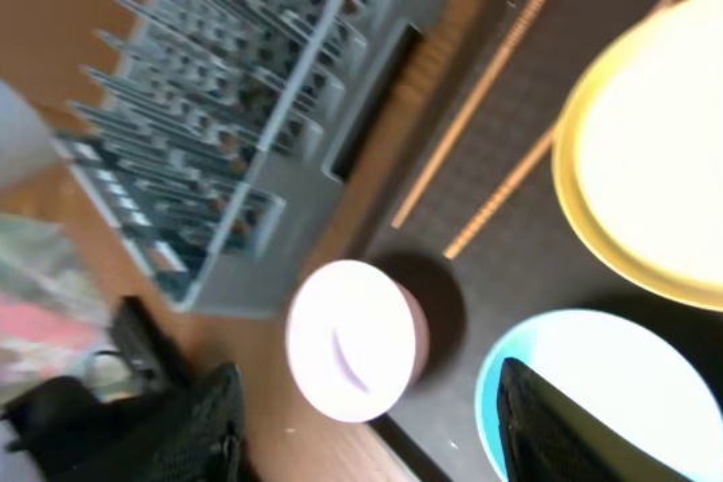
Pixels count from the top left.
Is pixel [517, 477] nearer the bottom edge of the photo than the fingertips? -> yes
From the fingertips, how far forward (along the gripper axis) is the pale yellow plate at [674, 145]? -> 0.193 m
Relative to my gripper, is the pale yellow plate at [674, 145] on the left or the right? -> right
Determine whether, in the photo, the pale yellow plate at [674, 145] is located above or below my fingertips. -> above
